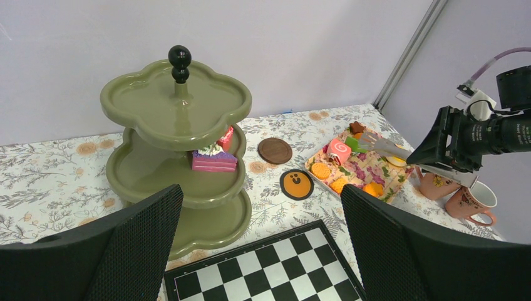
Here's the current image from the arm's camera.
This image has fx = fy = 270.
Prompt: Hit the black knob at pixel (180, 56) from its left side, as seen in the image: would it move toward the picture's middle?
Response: yes

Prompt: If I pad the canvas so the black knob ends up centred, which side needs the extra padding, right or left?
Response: left

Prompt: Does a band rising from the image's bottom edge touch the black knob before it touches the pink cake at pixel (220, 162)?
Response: no

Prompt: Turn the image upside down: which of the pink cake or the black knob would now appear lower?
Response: the black knob

